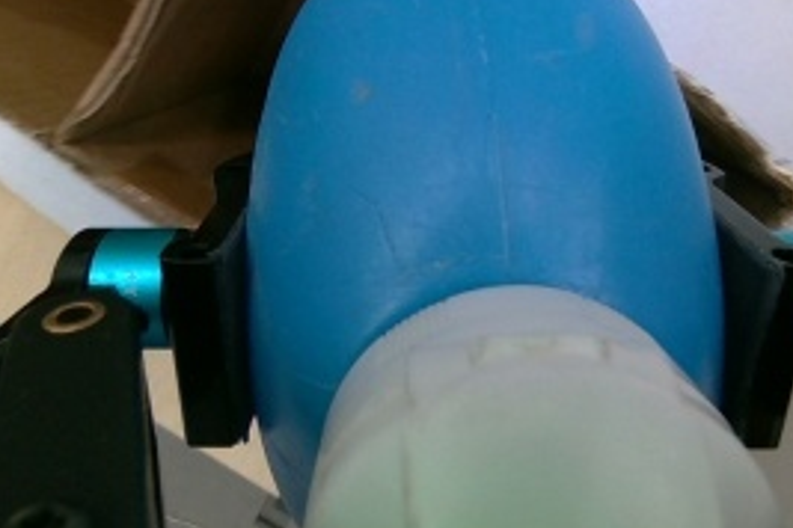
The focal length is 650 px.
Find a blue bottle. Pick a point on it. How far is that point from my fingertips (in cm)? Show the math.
Where the fingertips would meet: at (461, 192), depth ≈ 11.2 cm
Blue bottle: at (485, 182), depth ≈ 7.4 cm
Ahead = object depth − fingertip depth = 7.4 − 11.2 = -3.8 cm
Right of the fingertips ≈ -0.1 cm
Down from the fingertips ≈ -0.2 cm
Straight-line distance = √(ahead² + right² + down²) = √((-3.8)² + (-0.1)² + (-0.2)²) = 3.8 cm
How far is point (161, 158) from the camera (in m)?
0.173
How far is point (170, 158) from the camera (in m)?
0.177
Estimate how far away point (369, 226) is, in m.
0.075
